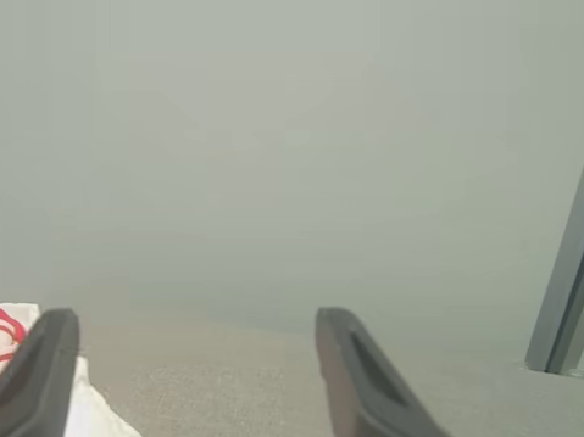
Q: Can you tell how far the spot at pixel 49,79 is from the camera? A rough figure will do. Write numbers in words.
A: Thirty inches.
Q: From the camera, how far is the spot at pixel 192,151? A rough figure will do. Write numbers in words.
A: Thirty-one inches.
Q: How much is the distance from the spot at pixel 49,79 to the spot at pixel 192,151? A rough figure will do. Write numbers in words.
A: Eight inches.
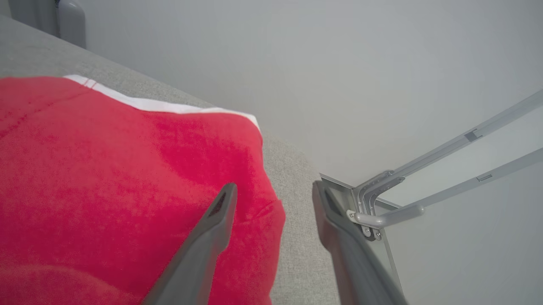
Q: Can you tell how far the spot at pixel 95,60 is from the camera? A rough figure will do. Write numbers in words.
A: Seven inches.
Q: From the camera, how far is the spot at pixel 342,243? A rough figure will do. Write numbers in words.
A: Three inches.
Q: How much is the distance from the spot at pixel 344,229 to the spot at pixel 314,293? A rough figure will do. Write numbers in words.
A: Five inches.
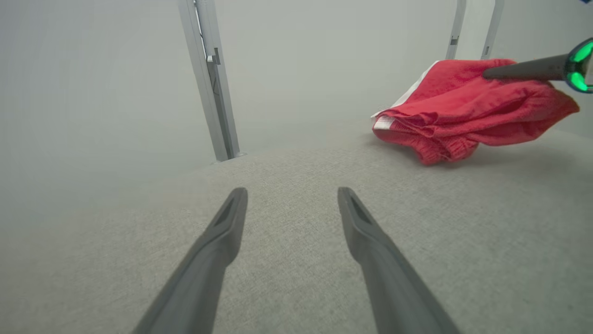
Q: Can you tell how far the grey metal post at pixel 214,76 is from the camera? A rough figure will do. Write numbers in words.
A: Twenty-one inches.
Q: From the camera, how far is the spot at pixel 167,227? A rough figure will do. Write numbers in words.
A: Seven inches.
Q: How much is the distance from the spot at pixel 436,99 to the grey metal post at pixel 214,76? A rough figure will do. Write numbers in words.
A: Eighteen inches.
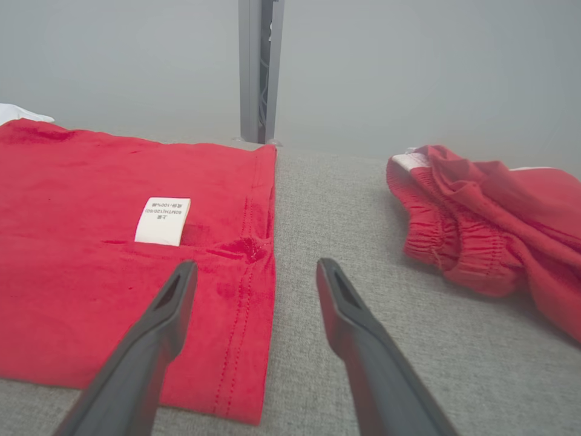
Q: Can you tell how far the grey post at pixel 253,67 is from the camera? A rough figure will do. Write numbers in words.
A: Twenty-two inches.
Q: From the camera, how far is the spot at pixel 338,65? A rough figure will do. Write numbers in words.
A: Twenty-one inches.
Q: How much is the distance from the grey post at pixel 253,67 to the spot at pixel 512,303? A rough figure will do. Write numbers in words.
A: Twenty-one inches.
